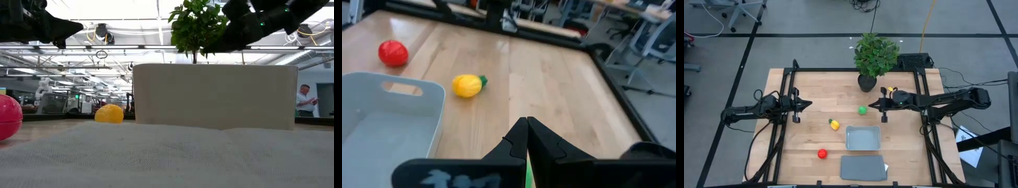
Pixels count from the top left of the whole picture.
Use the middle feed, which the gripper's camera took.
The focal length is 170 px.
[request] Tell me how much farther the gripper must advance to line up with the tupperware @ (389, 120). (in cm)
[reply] 14.7 cm
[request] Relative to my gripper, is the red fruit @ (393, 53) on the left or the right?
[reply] left
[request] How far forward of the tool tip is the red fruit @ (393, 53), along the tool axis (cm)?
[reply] 25.7 cm
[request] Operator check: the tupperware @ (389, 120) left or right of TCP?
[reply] left
